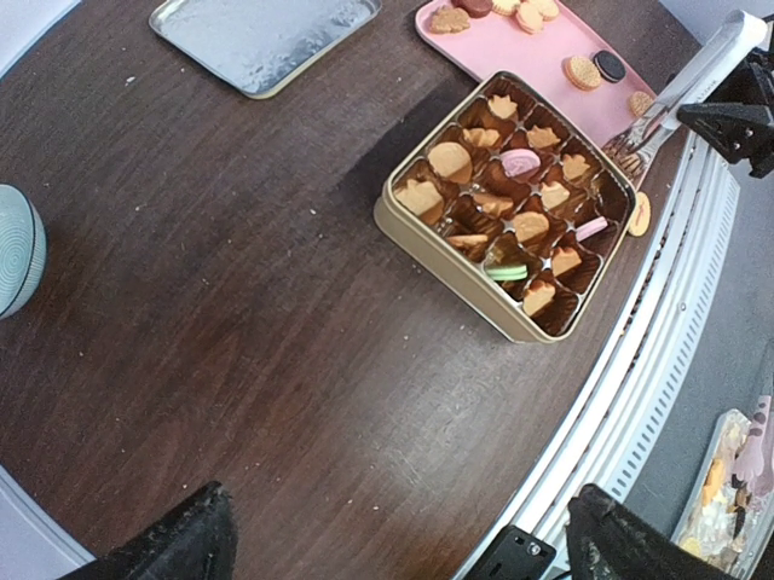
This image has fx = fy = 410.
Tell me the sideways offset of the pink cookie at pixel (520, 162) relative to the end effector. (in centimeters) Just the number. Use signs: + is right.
10.0
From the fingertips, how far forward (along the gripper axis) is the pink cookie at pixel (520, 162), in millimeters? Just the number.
278
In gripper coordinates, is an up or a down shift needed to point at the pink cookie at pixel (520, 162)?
up
